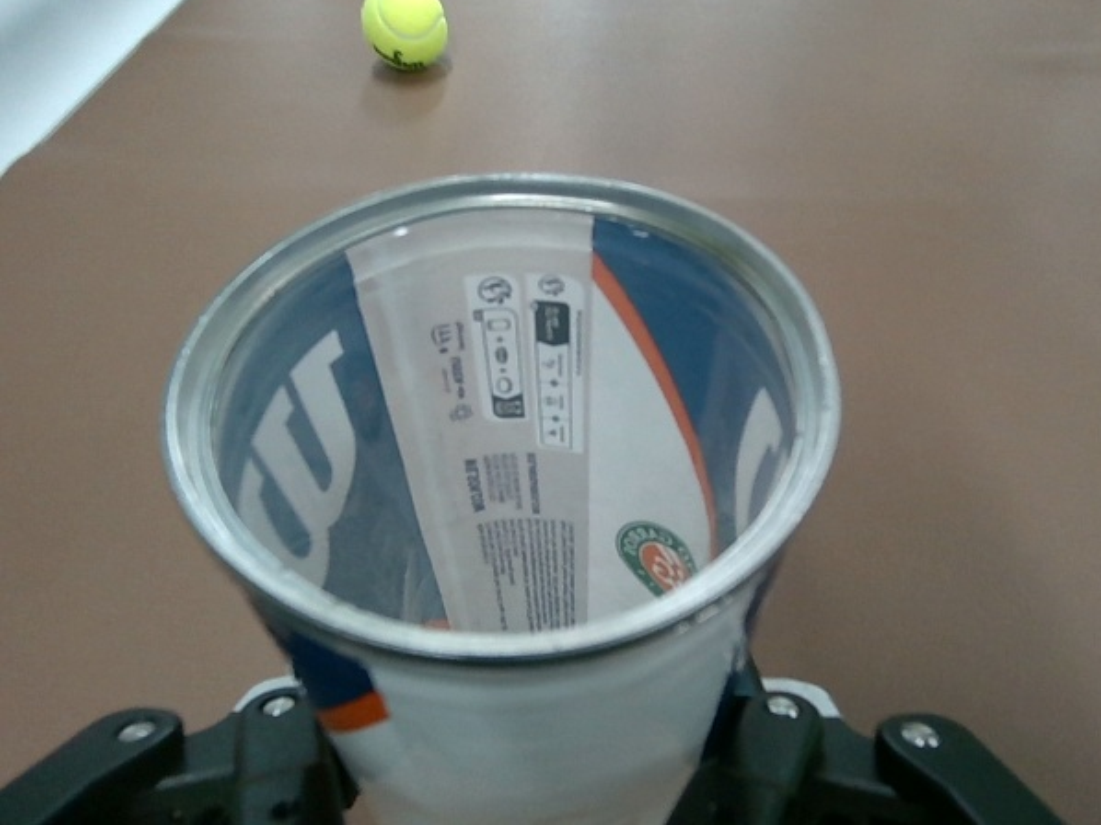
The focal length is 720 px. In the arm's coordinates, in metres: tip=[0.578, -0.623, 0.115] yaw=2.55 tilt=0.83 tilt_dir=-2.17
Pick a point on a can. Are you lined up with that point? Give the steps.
Can: pixel (516, 494)
Where the gripper would land if lowered straight down: (568, 786)
Offset right in the image ~ -0.007 m
Offset up in the image ~ 0.030 m
Image right, in the arm's axes = (cos(yaw), sin(yaw)) = (cos(2.55), sin(2.55)) = (-0.830, 0.558)
Image up, in the arm's axes = (-sin(yaw), cos(yaw)) = (-0.558, -0.830)
Move = offset right * image right + offset up * image up = -0.007 * (-0.830, 0.558) + 0.030 * (-0.558, -0.830) = (-0.011, -0.029) m
Target = tip + move = (0.578, -0.623) + (-0.011, -0.029) = (0.567, -0.652) m
Distance to move = sqrt((-0.011)**2 + (-0.029)**2) = 0.031 m
Lined up (within 0.02 m)? 0.031 >= 0.02, so no
